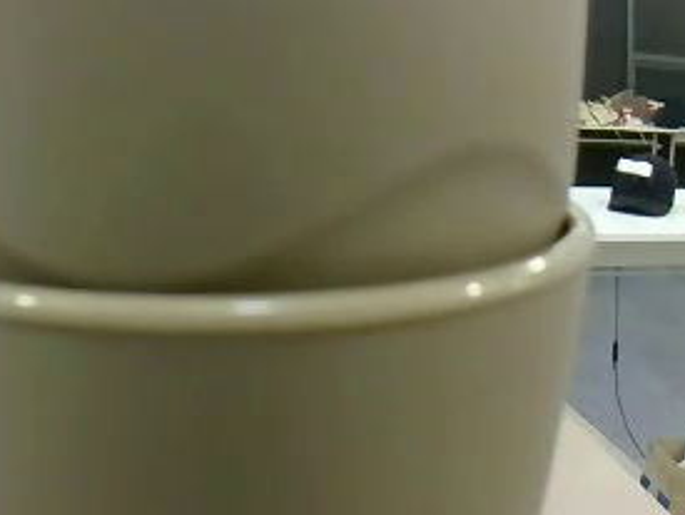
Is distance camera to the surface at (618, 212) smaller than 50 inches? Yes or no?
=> no
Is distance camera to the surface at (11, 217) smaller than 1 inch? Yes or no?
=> no
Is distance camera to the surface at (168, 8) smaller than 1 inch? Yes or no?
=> no
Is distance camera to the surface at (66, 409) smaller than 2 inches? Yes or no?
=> no
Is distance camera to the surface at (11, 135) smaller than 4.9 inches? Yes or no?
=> yes
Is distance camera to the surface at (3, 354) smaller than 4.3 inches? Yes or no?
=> yes
